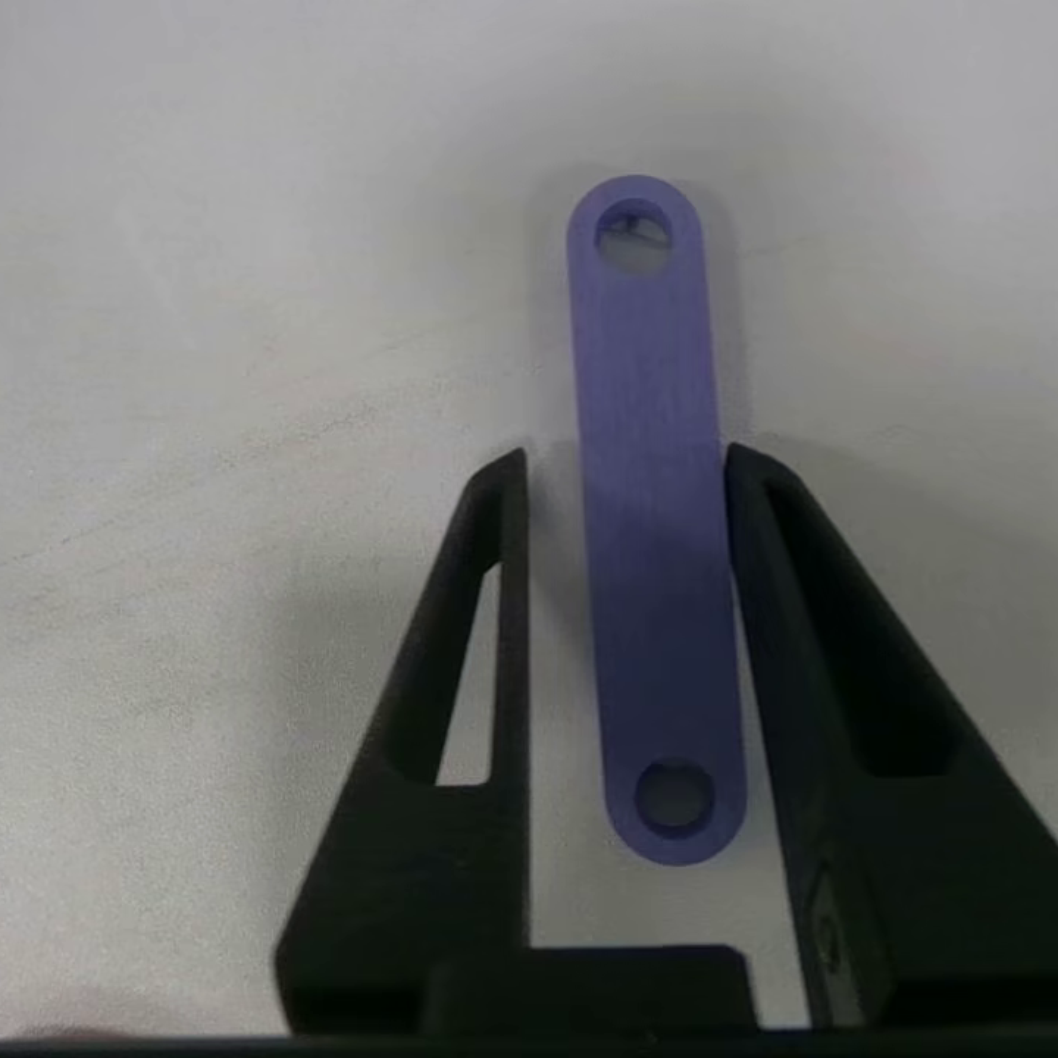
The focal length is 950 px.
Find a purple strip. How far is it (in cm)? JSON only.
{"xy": [650, 515], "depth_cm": 11.6}
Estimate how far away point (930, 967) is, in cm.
6.3
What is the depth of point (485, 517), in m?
0.110
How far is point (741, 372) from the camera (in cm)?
12.8
